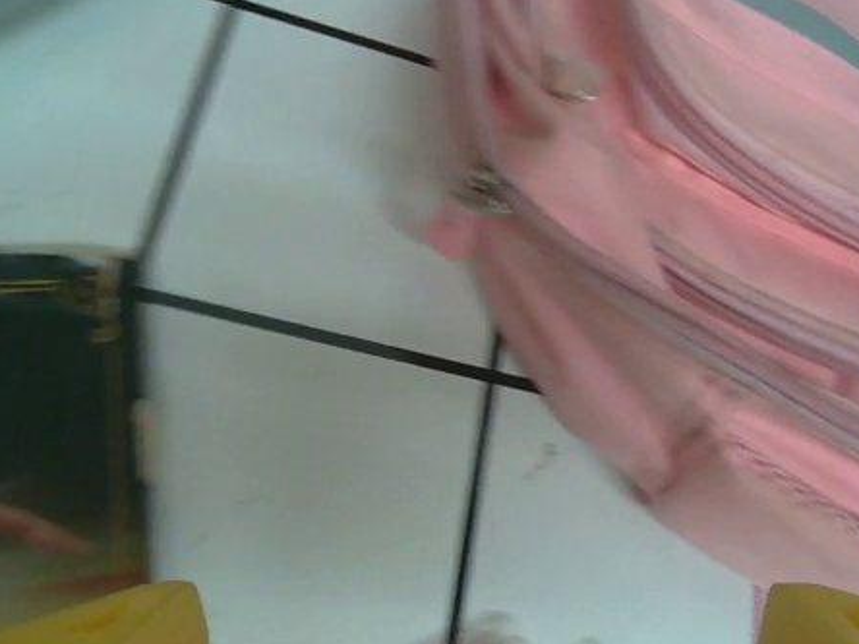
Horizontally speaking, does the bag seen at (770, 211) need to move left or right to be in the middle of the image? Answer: Left
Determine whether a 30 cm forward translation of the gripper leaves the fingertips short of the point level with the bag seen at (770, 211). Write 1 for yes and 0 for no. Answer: 0
